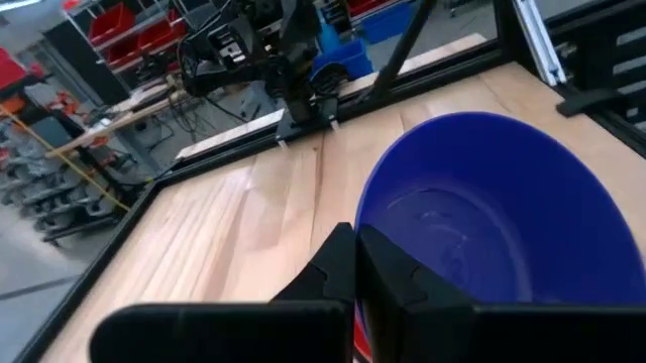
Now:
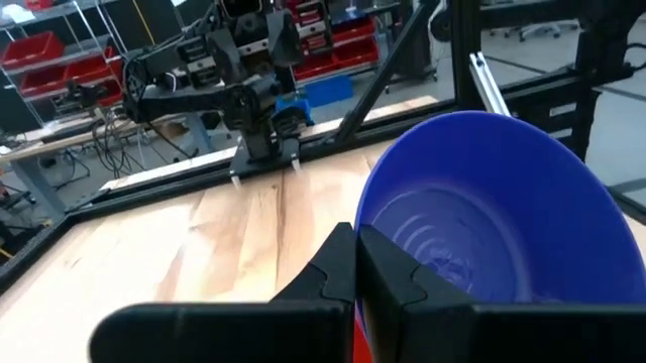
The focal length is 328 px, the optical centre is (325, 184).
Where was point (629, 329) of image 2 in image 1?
on the gripper
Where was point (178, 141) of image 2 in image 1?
[242, 95]
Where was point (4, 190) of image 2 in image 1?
[113, 153]
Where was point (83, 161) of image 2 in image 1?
[166, 122]
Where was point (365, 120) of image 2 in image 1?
[401, 73]
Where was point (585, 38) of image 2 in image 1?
out of view
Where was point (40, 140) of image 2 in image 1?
[130, 110]
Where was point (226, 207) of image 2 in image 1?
[274, 170]
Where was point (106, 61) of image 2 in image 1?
[170, 24]
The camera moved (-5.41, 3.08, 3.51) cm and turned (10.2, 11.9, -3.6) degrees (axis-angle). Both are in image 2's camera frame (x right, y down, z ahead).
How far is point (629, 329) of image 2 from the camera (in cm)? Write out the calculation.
Same point in image 1: it moves with the camera, so can't triangulate
Depth ≈ 3.5 cm
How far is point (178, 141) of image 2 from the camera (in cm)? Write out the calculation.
Same point in image 1: (242, 95)
Lens distortion: small
With the camera's turn undone = (242, 95) rotated by (-10.2, -11.9, 3.6) degrees = (173, 144)
Disparity in x = 173 - 178 = -5 px, too small to triangulate
Depth ≈ 331.0 cm
